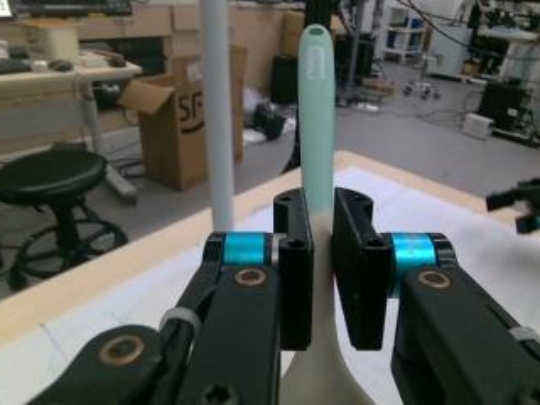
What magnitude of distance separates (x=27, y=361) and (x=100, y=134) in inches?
70.96

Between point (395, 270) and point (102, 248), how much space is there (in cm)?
149.6

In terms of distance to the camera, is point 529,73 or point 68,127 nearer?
point 68,127

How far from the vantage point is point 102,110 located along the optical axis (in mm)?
2608

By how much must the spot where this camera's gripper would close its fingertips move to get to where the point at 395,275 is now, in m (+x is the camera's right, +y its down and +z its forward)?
(0.013, 0.008, -0.036)

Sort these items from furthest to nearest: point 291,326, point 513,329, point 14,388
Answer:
1. point 14,388
2. point 291,326
3. point 513,329

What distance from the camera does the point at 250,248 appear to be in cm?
8.2

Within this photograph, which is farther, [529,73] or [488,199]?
[529,73]

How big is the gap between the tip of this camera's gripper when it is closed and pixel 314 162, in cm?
2.1

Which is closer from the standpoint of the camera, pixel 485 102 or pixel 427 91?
pixel 485 102

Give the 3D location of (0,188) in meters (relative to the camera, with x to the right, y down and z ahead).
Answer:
(-0.747, -0.040, 1.040)

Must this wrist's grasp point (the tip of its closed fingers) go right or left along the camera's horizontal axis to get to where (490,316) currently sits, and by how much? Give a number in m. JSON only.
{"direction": "right", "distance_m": 0.021}

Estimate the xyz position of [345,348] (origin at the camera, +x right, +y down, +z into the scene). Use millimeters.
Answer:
(78, 151, 374)

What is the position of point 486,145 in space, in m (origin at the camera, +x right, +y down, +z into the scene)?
(1.785, -0.465, 2.931)

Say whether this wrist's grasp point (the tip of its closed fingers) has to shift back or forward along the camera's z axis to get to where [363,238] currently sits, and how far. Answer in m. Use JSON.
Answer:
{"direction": "back", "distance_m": 0.035}

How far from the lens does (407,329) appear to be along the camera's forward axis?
0.07 m

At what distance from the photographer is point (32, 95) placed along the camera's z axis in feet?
5.69

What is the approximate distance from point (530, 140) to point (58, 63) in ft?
11.01

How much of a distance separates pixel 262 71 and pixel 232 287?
12.015ft

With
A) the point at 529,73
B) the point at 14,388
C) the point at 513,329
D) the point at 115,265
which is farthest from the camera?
the point at 529,73

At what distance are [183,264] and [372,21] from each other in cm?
518.4

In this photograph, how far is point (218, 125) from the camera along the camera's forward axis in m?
0.27

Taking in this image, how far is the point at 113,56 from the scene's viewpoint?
1627mm

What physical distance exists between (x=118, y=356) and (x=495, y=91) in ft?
12.17

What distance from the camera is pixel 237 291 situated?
6.4cm

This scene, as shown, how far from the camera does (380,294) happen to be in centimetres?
7.6

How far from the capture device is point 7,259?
4.760ft
